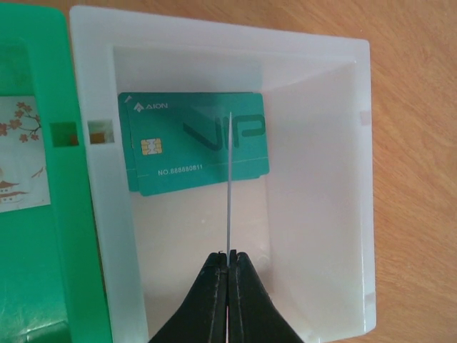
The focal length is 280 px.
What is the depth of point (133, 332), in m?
0.087
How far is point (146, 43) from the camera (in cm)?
8.6
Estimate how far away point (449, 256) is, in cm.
30.9
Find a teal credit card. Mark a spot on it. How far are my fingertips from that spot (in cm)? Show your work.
Where the fingertips would meet: at (228, 268), depth ≈ 9.5 cm
Teal credit card: at (176, 139), depth ≈ 16.3 cm
Ahead = object depth - fingertip depth = 16.3 - 9.5 = 6.8 cm
Right of the fingertips ≈ -2.9 cm
Down from the fingertips ≈ -5.1 cm
Distance = √(ahead² + right² + down²) = √(6.8² + (-2.9)² + (-5.1)²) = 9.0 cm
